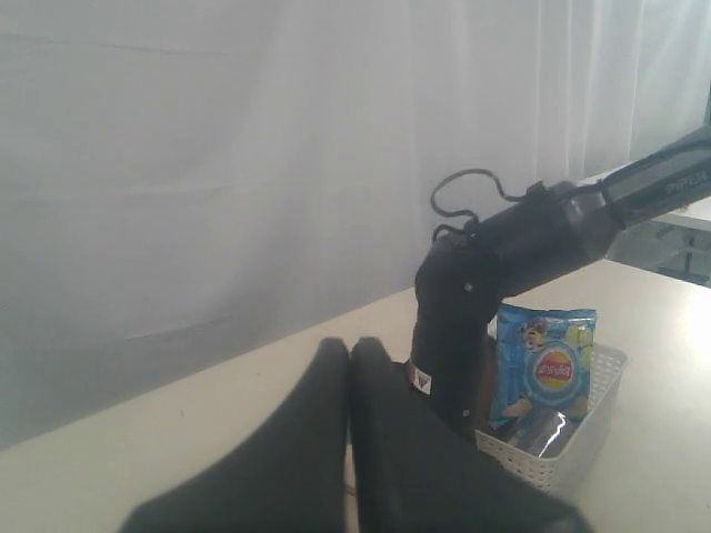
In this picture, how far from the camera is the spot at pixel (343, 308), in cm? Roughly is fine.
118 cm

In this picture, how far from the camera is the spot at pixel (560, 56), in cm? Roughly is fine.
140 cm

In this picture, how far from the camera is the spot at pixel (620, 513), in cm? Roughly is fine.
48 cm

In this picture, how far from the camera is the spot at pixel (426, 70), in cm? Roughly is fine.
113 cm

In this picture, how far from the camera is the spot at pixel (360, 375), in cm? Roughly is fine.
10 cm

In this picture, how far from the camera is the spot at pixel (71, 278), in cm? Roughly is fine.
85 cm

